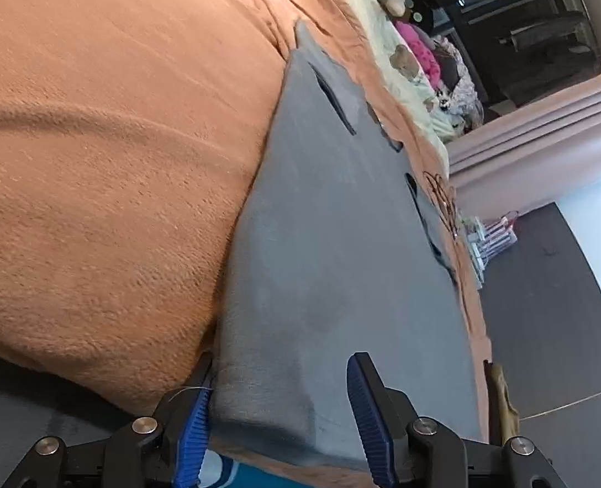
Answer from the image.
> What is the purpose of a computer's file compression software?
It reduces the size of files so that they occupy less storage space and can be transferred more quickly.
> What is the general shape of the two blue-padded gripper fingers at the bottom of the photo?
The gripper fingers are narrow and taper toward their tips.
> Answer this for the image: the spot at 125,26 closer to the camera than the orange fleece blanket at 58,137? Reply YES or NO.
NO
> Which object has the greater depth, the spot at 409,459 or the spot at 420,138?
the spot at 420,138
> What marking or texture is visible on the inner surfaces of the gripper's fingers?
The inner surfaces of the fingers have fine parallel ridges.
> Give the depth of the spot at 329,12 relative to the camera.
80.5 centimetres
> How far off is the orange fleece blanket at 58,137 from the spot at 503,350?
200.6 centimetres
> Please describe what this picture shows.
A gripper with two blue-padded fingers is positioned at the edge of a grey piece of fabric with slit-like openings, which is spread out on an orange, fuzzy cloth, with assorted items and a pale pink curtain in the background.
